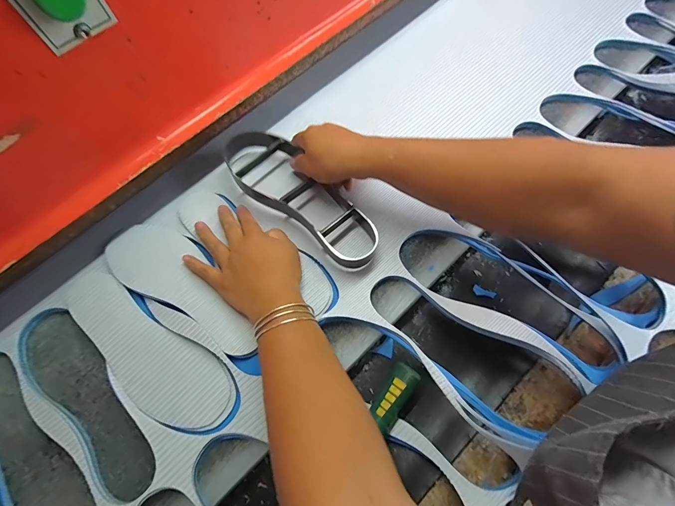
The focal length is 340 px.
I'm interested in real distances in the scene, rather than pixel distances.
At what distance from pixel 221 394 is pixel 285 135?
1.164 feet

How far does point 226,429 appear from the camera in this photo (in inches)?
13.56

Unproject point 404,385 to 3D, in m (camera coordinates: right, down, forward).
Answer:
(0.072, 0.143, 0.360)

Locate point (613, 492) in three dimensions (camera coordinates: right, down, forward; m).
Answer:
(0.152, 0.132, 0.185)

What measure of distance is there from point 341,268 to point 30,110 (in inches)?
13.19

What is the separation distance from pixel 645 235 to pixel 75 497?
0.57 metres

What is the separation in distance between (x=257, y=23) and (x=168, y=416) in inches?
17.80

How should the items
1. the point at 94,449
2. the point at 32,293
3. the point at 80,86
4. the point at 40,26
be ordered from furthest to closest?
the point at 32,293 → the point at 94,449 → the point at 80,86 → the point at 40,26

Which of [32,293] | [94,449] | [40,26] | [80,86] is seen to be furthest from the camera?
[32,293]

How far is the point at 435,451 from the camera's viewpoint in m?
0.34

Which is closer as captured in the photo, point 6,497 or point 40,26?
point 40,26

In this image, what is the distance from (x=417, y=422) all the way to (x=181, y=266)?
0.33 m

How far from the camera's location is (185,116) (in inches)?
16.02

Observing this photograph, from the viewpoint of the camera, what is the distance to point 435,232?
1.395 feet

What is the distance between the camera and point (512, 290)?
1.451ft

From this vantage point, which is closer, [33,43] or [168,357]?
[33,43]

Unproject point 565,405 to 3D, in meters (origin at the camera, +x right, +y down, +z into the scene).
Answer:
(0.246, 0.165, 0.363)

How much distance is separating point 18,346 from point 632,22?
101.6 centimetres

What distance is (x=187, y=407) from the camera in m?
0.36

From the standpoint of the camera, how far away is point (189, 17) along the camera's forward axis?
343 millimetres

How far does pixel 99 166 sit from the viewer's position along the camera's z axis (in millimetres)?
381

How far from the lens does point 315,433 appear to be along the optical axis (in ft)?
0.79
